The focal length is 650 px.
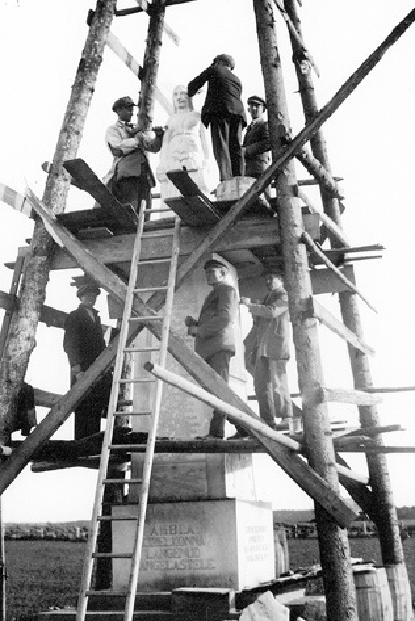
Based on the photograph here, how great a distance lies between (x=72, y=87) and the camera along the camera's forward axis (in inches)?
356

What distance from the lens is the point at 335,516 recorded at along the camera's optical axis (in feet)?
20.9

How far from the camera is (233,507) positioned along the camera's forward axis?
7.68 m

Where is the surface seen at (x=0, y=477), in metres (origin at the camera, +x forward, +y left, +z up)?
(7.08, 2.25, -1.82)

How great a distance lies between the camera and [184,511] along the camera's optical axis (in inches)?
309

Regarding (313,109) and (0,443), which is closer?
(0,443)

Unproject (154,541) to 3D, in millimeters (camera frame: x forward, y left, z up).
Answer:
(7880, 650, -2826)

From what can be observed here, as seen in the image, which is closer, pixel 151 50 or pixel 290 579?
pixel 290 579

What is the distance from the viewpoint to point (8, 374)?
7679 millimetres

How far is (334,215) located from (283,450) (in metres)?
5.11

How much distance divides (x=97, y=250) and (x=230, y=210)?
209 cm

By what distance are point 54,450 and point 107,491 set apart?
6.31 ft

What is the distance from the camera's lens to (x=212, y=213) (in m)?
7.73

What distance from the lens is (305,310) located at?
7.17 metres

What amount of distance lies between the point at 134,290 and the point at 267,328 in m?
2.17

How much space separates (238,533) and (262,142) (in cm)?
603

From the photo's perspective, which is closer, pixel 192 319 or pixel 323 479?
pixel 323 479

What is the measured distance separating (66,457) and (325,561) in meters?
3.42

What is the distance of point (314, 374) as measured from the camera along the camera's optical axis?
6.99m

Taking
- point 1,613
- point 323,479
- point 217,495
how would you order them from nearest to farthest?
1. point 323,479
2. point 217,495
3. point 1,613

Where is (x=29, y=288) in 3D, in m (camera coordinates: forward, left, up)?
(8.13, 2.21, 0.28)

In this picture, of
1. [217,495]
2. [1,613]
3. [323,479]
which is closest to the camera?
[323,479]

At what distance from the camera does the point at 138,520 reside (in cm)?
573
